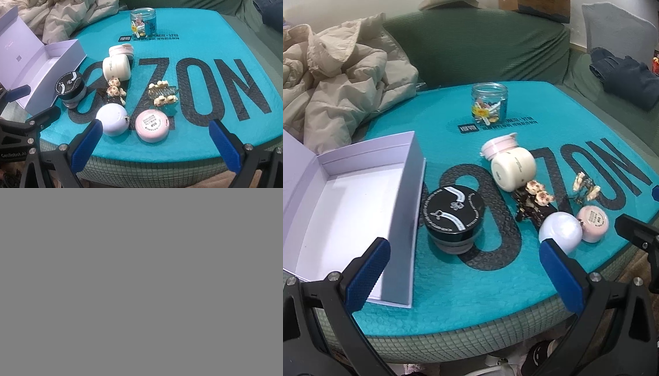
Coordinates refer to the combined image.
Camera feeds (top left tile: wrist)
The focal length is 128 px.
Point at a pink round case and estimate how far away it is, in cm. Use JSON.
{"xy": [152, 122], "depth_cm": 17.2}
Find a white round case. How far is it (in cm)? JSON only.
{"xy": [113, 119], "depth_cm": 16.3}
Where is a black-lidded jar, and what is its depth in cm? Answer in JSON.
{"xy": [71, 87], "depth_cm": 19.7}
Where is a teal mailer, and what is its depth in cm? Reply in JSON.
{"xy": [208, 35], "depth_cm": 36.7}
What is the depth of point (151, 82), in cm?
25.1
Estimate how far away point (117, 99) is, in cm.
19.9
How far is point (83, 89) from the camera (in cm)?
21.7
